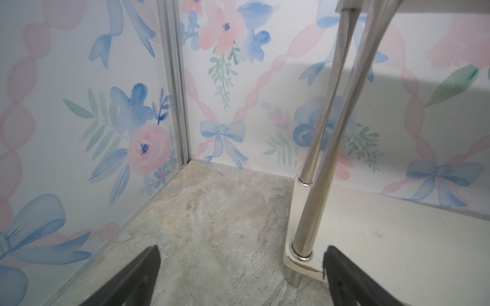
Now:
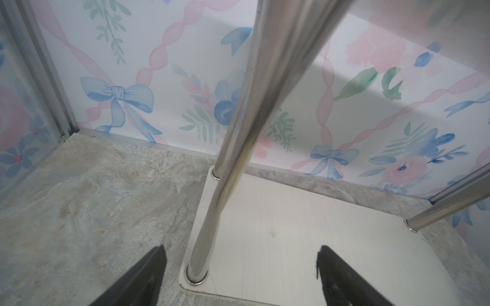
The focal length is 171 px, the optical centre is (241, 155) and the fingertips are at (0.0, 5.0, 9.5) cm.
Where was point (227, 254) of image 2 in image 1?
[329, 242]
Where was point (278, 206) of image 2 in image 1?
[379, 212]
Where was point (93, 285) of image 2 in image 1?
[210, 258]
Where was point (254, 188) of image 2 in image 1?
[345, 194]
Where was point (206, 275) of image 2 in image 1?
[311, 254]
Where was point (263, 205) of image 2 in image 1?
[360, 209]
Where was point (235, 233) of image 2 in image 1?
[334, 226]
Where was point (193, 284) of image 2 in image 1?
[300, 258]
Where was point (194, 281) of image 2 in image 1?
[301, 255]
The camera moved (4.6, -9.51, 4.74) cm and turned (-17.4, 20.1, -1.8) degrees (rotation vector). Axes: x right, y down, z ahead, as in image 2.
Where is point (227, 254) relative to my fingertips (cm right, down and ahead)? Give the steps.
In image 1: (329, 242)
Lens distortion: small
With the camera's turn undone = (329, 242) rotated by (17.4, -20.1, 1.8) degrees = (256, 180)
Disparity in y = 180 - 254 = -74 px
Pixels from centre = 180 - 155 = 25 px
Depth = (focal length × move down - pixels from centre × move ahead) / disparity = (171 × (-9.51) - 25 × 4.74) / (-74) = (-1626.21 - 118.5) / (-74) = -1744.71 / (-74) = 23.6 cm
Right of the camera ≈ -1.9 cm
Down from the camera ≈ 12.8 cm
From the fingertips = (right, down, depth) - fingertips = (-1.9, 12.8, 23.6) - (0.0, 5.0, 9.5) = (-1.9, 7.8, 14.1) cm
Between the fingers? no
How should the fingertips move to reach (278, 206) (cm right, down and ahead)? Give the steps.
In image 1: (379, 212)
Lens distortion: small
With the camera's turn undone = (379, 212) rotated by (17.4, -20.1, 1.8) degrees = (295, 155)
Disparity in y = 155 - 206 = -51 px
Pixels from centre = 155 - 155 = 0 px
Depth = (focal length × move down - pixels from centre × move ahead) / disparity = (171 × (-9.51) - 0 × 4.74) / (-51) = (-1626.21 - 0) / (-51) = -1626.21 / (-51) = 31.9 cm
Right of the camera ≈ 6.9 cm
Down from the camera ≈ 8.8 cm
From the fingertips = (right, down, depth) - fingertips = (6.9, 8.8, 31.9) - (0.0, 5.0, 9.5) = (6.9, 3.8, 22.4) cm
Between the fingers? no
